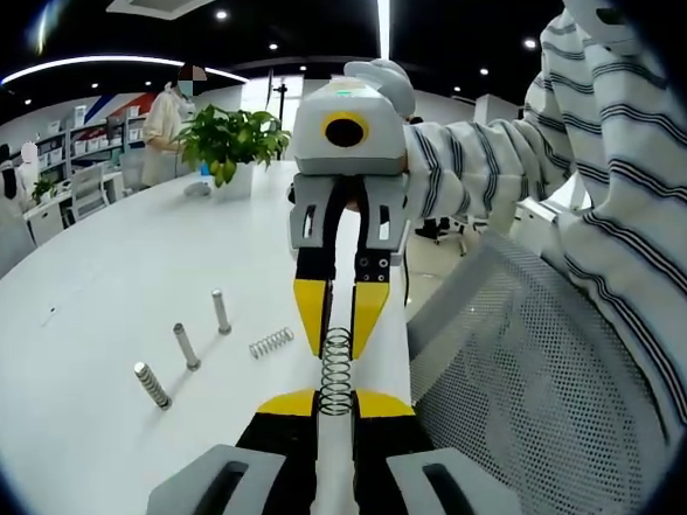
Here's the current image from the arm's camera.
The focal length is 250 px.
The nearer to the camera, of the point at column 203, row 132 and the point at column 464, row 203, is the point at column 464, row 203.
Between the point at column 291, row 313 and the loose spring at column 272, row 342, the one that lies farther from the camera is the point at column 291, row 313.
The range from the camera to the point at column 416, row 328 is 31.4 cm.
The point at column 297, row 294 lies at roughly 14.8 cm from the camera.
